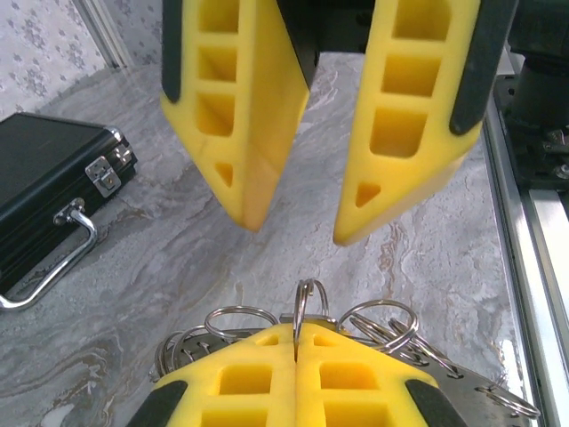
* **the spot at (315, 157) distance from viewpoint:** 38.9 centimetres
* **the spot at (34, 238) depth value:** 33.2 centimetres
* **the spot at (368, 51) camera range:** 7.3 centimetres
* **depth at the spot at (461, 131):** 6.9 centimetres
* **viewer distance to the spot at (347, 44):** 12.7 centimetres
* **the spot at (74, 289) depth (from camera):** 31.4 centimetres
